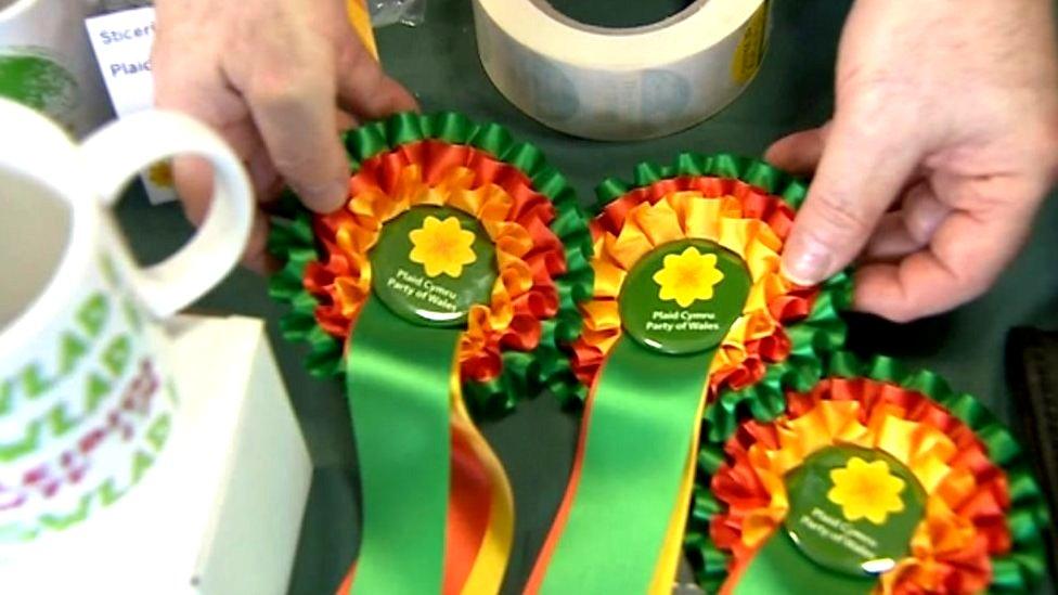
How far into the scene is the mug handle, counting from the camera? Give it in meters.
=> 0.582
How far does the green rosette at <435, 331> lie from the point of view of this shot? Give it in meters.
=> 0.684
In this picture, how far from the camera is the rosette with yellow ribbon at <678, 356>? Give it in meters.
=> 0.683
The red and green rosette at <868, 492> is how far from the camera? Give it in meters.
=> 0.656
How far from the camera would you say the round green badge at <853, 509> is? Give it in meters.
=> 0.652
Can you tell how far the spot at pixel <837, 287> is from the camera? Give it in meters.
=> 0.691
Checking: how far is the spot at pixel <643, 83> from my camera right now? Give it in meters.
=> 0.745
